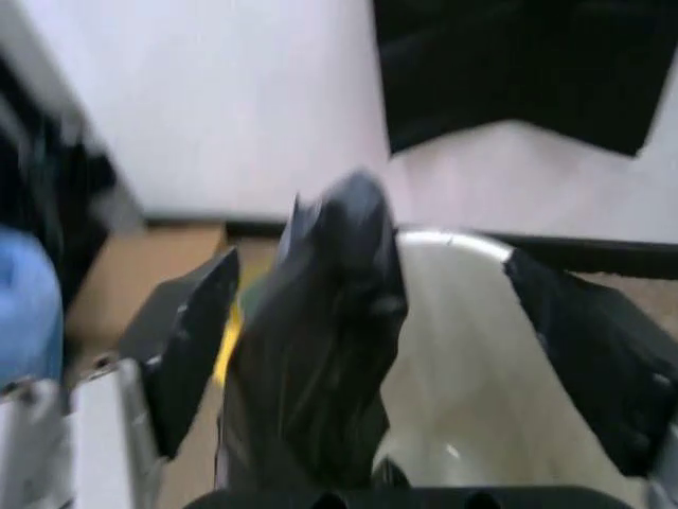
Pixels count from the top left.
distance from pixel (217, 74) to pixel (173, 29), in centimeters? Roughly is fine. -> Roughly 8 centimeters.
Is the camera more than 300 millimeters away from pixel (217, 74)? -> Yes.
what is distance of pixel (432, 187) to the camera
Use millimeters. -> Roughly 562 millimeters.
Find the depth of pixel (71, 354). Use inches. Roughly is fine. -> Roughly 25 inches.
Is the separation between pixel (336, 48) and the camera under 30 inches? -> Yes.
